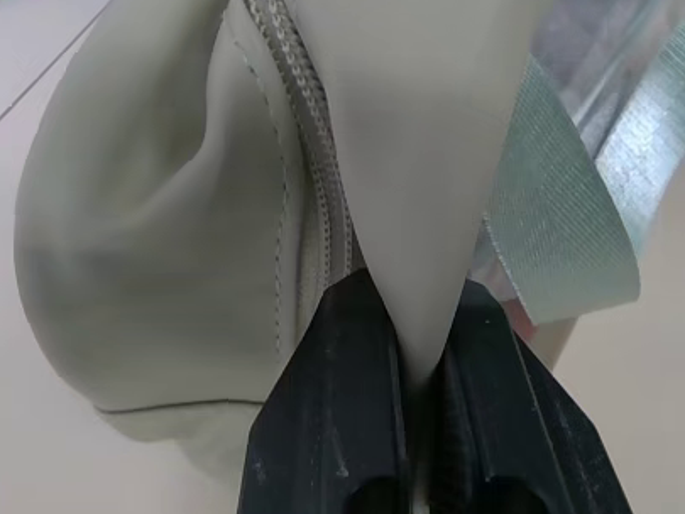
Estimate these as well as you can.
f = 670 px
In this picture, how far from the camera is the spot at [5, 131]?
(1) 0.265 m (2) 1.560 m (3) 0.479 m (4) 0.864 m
1
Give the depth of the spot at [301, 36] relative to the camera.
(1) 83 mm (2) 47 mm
1
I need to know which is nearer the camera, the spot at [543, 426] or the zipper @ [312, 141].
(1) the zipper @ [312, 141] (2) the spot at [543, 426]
2
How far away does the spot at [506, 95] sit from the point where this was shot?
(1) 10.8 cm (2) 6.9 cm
2
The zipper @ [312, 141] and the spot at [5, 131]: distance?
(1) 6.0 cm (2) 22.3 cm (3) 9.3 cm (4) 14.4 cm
2
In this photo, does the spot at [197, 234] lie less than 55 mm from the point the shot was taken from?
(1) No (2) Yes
1
